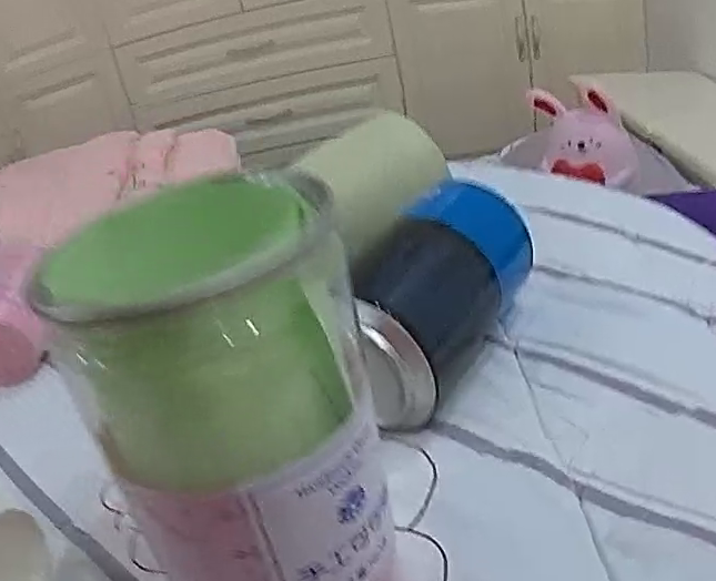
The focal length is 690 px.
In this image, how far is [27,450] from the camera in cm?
29.6

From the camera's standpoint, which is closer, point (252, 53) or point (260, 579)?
point (260, 579)

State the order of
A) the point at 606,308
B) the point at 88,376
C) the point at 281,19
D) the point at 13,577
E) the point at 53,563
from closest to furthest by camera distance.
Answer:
the point at 88,376
the point at 13,577
the point at 53,563
the point at 606,308
the point at 281,19

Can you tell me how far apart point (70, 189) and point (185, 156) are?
27.8cm

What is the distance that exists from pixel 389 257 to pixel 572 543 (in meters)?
0.128

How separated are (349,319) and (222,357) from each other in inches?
1.32

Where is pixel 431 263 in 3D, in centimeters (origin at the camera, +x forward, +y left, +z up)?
(26.8, -2.8, 1.1)

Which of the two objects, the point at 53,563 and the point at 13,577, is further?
the point at 53,563

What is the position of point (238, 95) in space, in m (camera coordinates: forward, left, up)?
(1.976, 0.344, 0.593)

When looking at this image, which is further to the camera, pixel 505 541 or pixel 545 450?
pixel 545 450

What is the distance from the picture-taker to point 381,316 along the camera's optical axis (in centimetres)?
24.3

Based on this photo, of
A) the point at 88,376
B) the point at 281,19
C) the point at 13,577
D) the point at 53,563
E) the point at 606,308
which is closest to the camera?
the point at 88,376

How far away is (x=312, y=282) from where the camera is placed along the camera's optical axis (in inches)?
5.12

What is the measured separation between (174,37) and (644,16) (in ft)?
4.617

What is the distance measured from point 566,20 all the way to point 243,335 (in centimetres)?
210.0

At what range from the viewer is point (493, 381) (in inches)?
11.15

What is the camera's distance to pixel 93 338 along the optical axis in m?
0.121

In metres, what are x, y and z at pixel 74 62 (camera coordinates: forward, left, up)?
(1.864, 0.817, 0.725)

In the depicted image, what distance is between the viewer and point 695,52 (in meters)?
1.683

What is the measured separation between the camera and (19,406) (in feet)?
1.085

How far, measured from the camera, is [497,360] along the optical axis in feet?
0.967

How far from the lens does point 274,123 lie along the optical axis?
2.025 m

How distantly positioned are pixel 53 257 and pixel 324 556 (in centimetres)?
9.3
